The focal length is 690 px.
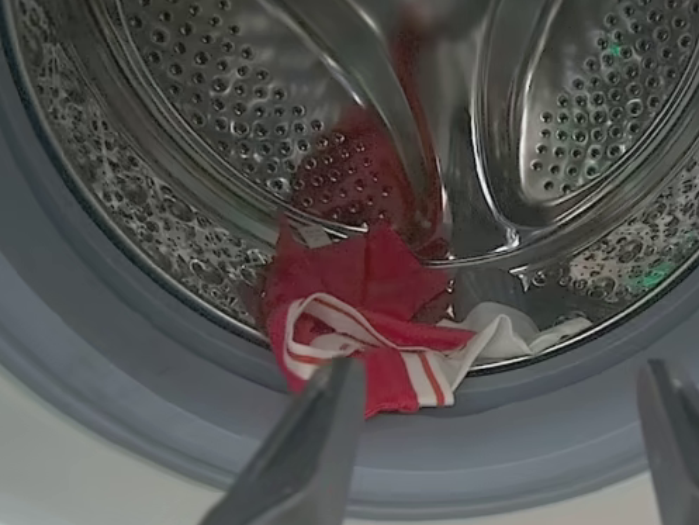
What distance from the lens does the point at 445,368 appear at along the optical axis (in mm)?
309

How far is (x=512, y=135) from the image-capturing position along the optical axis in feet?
1.815

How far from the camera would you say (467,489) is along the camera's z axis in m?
0.264

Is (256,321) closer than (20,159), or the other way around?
(20,159)

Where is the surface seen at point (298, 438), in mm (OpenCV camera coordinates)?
(-6, 23, 89)

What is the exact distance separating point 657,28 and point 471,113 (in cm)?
15.7

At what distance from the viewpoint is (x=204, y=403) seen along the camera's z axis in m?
0.268

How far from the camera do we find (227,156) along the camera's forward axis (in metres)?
0.602

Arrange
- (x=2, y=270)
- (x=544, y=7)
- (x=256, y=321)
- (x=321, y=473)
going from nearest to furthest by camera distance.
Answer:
(x=321, y=473), (x=2, y=270), (x=256, y=321), (x=544, y=7)

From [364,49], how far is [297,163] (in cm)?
11.3

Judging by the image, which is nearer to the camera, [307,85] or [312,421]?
[312,421]

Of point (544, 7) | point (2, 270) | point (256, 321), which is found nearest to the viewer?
point (2, 270)

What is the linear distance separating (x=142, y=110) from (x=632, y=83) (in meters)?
0.376

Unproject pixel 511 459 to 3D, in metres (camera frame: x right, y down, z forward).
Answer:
(0.063, 0.079, 0.261)

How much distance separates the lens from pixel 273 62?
574 mm

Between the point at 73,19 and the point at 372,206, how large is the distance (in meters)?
0.252

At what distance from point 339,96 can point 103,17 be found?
0.175 meters

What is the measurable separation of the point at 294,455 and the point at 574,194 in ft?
1.723

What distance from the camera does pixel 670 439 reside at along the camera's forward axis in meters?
0.079

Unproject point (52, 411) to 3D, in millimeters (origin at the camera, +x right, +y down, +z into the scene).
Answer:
(-101, 53, 261)

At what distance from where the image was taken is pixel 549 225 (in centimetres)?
58.5

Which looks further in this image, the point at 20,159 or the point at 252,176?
the point at 252,176

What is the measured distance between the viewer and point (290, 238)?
60.2cm
